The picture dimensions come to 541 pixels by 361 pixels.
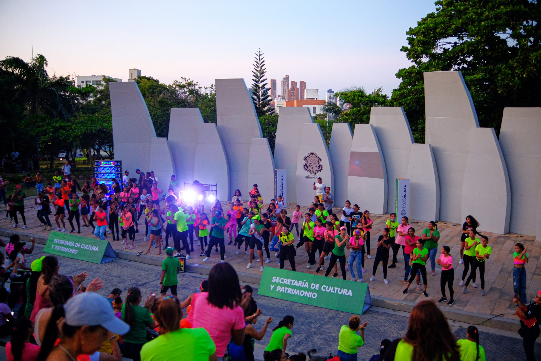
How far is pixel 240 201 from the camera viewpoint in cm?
1314

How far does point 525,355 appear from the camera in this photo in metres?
6.82

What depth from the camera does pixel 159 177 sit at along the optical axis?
2109cm

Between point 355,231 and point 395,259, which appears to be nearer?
point 355,231

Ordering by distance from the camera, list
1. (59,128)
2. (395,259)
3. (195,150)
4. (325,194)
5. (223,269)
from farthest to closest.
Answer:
(59,128)
(195,150)
(325,194)
(395,259)
(223,269)

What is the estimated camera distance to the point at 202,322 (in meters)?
3.60

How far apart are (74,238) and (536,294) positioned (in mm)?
13058

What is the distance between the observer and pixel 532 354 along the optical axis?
20.9 ft

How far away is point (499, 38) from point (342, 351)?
63.2ft

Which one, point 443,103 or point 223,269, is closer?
point 223,269

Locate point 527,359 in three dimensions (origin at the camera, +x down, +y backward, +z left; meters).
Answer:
(2.91, -6.51, -4.18)

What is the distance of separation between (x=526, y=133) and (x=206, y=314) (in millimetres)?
13933

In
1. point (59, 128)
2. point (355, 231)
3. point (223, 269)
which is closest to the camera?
point (223, 269)

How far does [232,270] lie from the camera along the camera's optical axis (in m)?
3.59

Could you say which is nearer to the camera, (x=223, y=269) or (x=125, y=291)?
(x=223, y=269)

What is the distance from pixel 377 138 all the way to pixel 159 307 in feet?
50.0

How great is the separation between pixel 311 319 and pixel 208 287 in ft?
17.4

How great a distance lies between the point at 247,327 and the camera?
4.58 meters

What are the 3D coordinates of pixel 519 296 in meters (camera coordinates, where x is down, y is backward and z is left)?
(2.45, -8.46, -5.26)

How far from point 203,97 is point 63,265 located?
40602 mm

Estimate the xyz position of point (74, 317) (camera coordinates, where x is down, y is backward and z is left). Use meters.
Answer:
(0.82, -2.40, 1.18)

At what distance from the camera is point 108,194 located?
19062 mm

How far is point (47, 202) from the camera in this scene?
15.4m
